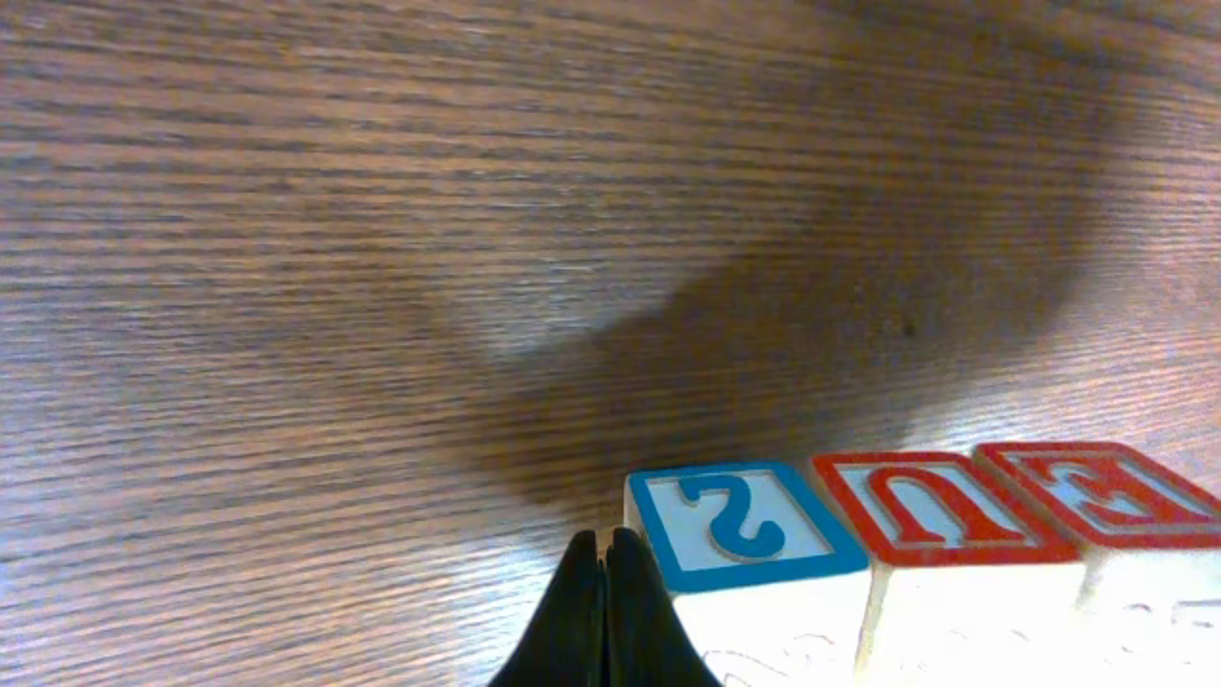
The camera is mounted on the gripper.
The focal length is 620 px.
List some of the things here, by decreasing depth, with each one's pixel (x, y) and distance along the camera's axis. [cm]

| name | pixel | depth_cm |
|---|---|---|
| red letter block | [1149, 539] | 8.7 |
| red letter block | [970, 584] | 8.4 |

